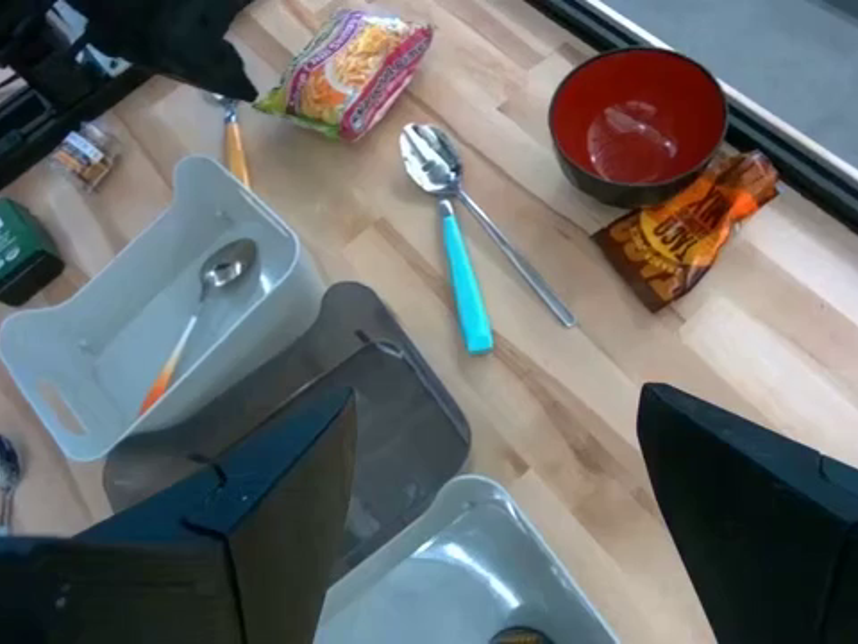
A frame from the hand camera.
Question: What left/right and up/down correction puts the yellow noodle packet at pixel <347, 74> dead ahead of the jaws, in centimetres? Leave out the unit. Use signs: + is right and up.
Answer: (-9.4, 7.4)

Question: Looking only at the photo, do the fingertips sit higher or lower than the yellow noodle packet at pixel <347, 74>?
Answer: lower

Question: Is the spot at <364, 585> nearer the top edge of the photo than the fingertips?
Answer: no

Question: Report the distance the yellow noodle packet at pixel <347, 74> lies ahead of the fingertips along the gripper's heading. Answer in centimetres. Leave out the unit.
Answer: 39.4

